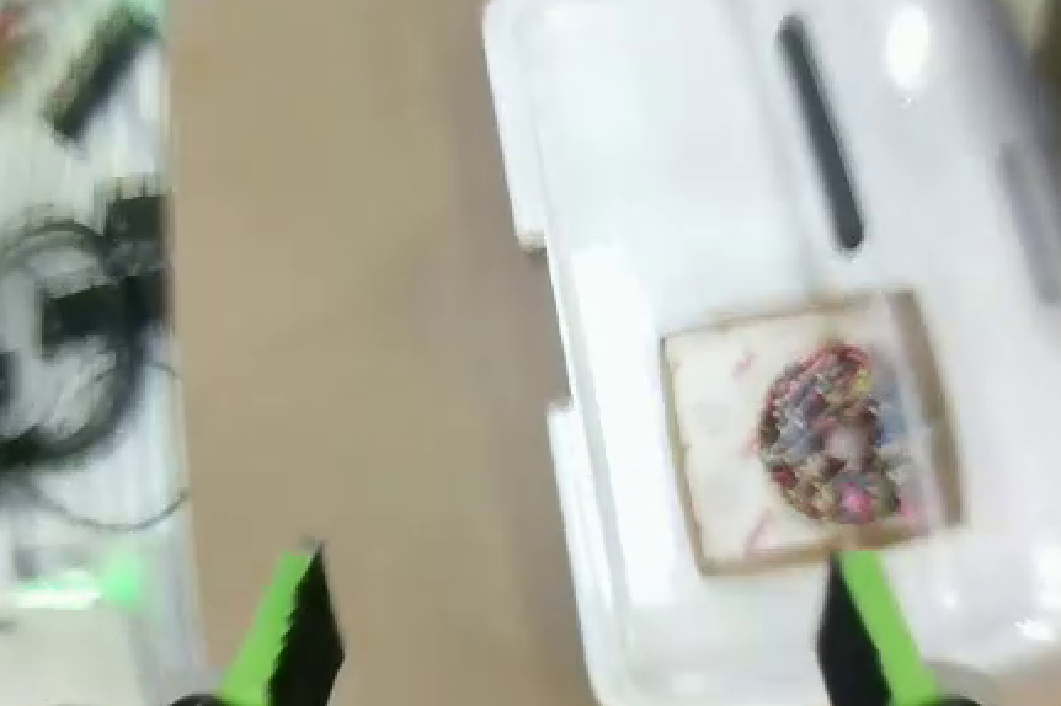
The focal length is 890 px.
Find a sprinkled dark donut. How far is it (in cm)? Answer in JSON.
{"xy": [830, 431], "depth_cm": 43.3}
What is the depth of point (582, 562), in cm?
45.7
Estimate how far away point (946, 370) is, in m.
0.463
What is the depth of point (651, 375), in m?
0.490
